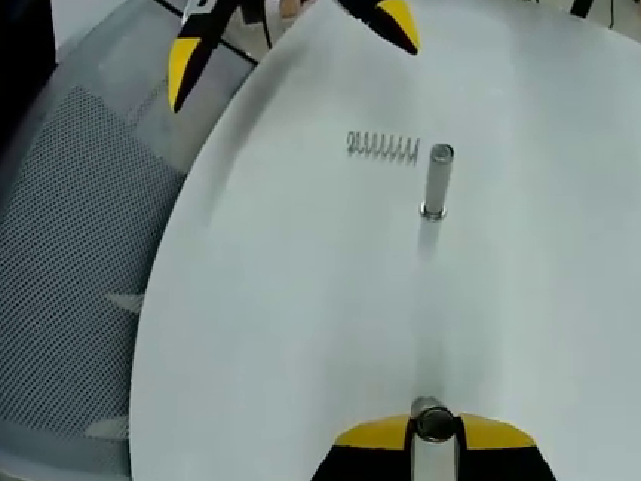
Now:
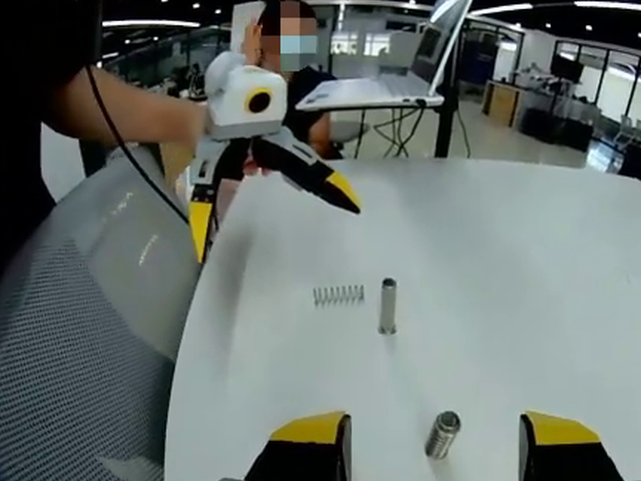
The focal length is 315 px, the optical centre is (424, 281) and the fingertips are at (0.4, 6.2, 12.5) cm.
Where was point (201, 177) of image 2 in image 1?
[200, 6]
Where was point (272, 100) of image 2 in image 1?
out of view
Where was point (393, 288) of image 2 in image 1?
[448, 161]
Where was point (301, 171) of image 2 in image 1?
out of view
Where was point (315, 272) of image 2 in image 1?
[362, 110]
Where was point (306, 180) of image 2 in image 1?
[355, 3]
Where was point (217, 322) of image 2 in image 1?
[223, 153]
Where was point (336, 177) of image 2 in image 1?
[394, 3]
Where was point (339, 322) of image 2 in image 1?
[373, 182]
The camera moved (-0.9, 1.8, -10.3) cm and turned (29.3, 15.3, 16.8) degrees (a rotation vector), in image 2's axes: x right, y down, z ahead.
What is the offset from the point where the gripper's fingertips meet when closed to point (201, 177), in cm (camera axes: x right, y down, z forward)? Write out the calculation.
Match in image 1: (200, 6)
Lens distortion: too large to triangulate
Depth by eye: about 21.6 cm
Right of the camera: about -19.8 cm
Down from the camera: about -9.2 cm
Offset = (right, down, depth) - fingertips = (-19.8, -9.2, 21.6) - (0.4, 6.2, 12.5) = (-20.2, -15.4, 9.1) cm
Between the fingers? no
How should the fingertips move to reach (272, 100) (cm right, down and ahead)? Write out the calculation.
Match in image 1: out of view, so can't triangulate
Depth by eye: about 20.3 cm
Right of the camera: about -12.4 cm
Down from the camera: about -14.7 cm
Offset = (right, down, depth) - fingertips = (-12.4, -14.7, 20.3) - (0.4, 6.2, 12.5) = (-12.8, -20.9, 7.8) cm
Between the fingers? no
